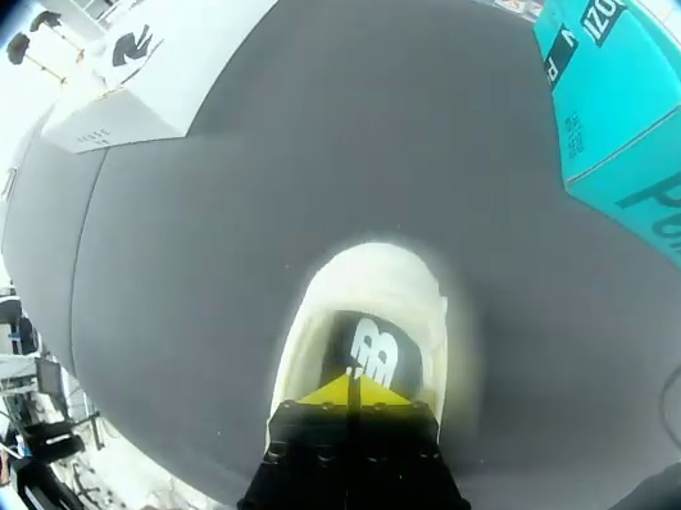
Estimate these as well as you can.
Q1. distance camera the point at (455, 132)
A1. In camera coordinates, the point at (455, 132) has a depth of 196mm.

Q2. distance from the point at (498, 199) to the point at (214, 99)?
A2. Straight-line distance, the point at (498, 199) to the point at (214, 99): 298mm.

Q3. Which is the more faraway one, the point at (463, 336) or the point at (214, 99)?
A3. Of the point at (463, 336) and the point at (214, 99), the more remote from the camera is the point at (214, 99).

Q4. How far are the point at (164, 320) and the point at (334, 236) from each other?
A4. The real-world distance between the point at (164, 320) and the point at (334, 236) is approximately 182mm.

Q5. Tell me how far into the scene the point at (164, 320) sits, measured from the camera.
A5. The point at (164, 320) lies at roughly 216mm from the camera.

